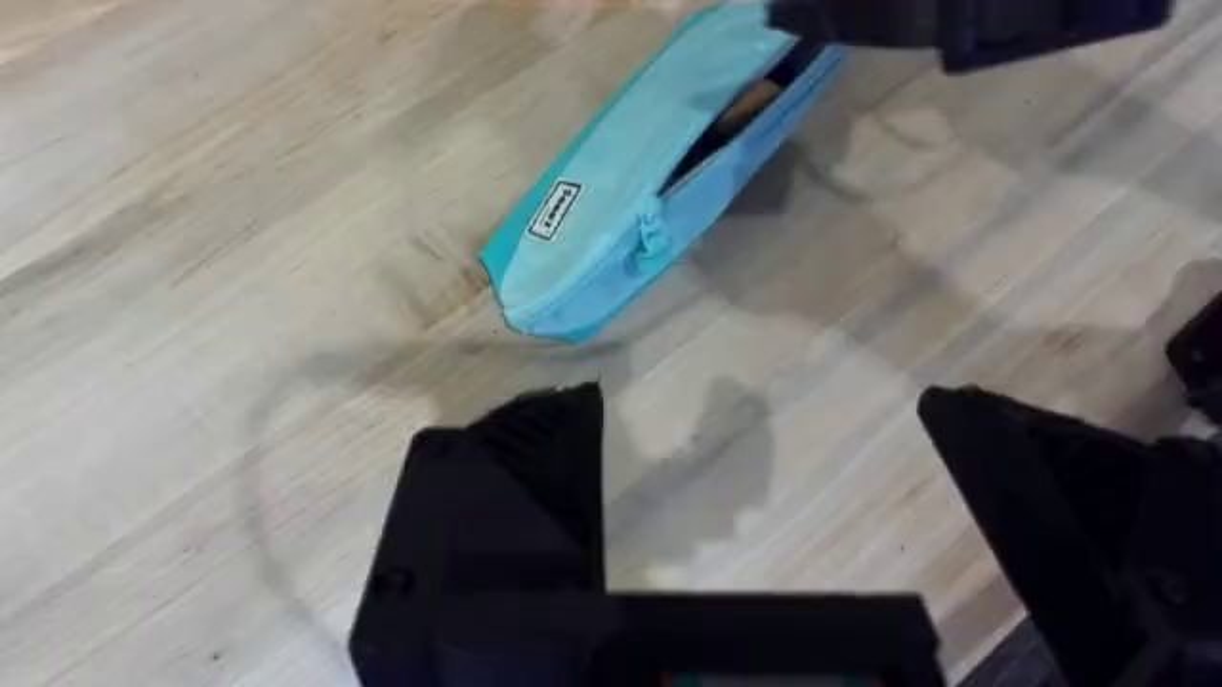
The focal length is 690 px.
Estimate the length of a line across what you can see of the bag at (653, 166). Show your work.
Physical span ≈ 8.3 cm
Edges: (598, 114), (713, 221)
Span in the image = √((713 − 598)² + (221 − 114)²) = 157 px
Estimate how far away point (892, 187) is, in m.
0.441
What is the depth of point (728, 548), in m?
0.402
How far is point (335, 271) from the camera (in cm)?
37.2
